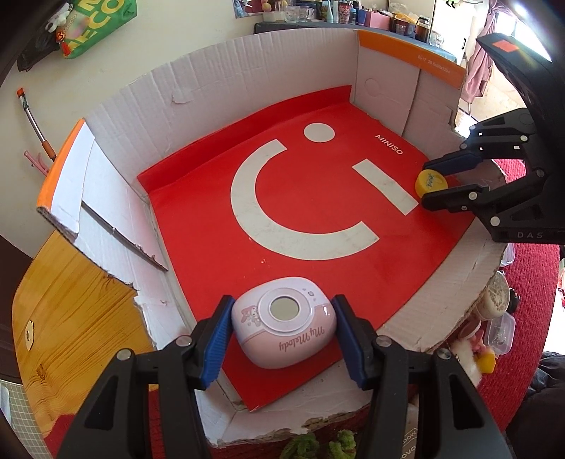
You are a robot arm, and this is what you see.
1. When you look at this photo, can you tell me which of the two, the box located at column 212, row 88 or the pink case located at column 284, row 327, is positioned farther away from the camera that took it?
the box
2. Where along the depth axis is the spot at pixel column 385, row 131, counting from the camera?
approx. 19.9 cm
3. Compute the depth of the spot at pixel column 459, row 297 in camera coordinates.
approx. 8.7 cm
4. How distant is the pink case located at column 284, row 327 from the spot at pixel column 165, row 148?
approx. 17.1 cm
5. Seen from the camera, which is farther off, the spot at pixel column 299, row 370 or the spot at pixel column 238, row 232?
the spot at pixel column 238, row 232
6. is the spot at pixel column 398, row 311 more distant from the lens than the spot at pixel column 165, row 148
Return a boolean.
false
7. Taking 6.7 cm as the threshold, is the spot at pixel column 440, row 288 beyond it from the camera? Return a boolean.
true
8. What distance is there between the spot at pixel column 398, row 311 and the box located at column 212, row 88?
approx. 22.0 cm
